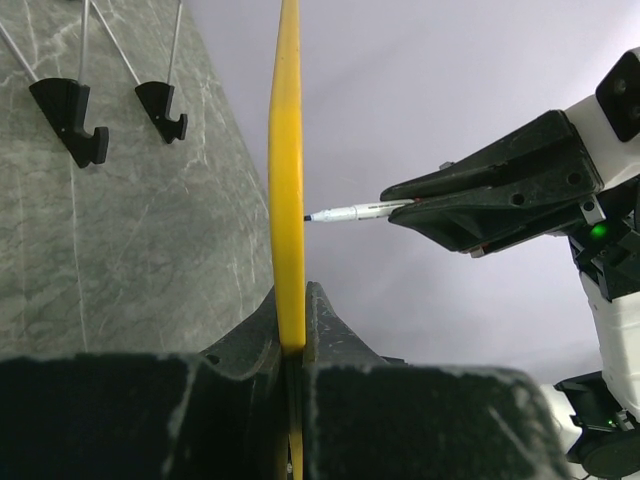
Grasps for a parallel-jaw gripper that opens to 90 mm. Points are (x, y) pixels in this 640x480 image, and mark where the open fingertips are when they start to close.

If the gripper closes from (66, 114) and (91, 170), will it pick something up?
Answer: No

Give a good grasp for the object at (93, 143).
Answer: [[52, 127], [86, 124]]

